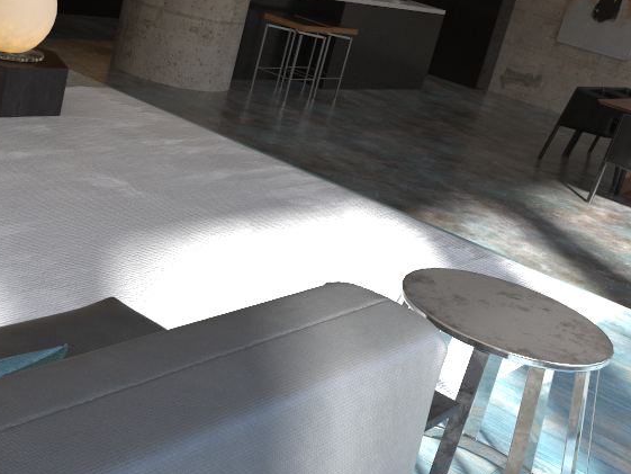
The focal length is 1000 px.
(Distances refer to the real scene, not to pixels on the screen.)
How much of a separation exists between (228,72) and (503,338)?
6.90 m

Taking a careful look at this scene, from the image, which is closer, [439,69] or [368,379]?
[368,379]

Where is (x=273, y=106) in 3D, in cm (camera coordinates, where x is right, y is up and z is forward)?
(-36, 113, 857)

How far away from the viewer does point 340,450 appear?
3.78ft

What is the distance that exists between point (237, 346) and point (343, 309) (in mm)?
232

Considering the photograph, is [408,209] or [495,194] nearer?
[408,209]

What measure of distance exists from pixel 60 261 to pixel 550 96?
1083 cm

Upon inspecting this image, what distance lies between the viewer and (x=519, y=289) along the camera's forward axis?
91.4 inches

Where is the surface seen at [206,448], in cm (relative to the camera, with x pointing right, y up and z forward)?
(-10, -20, 96)

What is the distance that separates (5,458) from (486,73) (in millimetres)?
12804

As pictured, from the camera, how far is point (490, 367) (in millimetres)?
2451

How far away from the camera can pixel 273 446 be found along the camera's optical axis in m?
1.04

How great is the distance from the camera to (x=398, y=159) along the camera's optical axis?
784 cm

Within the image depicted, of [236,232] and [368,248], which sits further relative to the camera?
[368,248]

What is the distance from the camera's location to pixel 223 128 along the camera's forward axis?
7274 mm

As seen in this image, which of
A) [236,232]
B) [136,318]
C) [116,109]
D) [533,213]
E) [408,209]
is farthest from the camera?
[533,213]

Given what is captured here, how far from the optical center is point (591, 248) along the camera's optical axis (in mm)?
6750

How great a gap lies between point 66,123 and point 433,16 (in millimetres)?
7559

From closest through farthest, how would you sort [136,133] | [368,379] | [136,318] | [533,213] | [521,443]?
[368,379] → [136,318] → [521,443] → [136,133] → [533,213]

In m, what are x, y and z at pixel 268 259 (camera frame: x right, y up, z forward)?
(-0.17, -0.08, 3.49)

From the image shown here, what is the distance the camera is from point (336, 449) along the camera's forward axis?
3.76ft

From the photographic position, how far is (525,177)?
8.44 meters

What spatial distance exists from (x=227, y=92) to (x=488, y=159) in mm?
2338
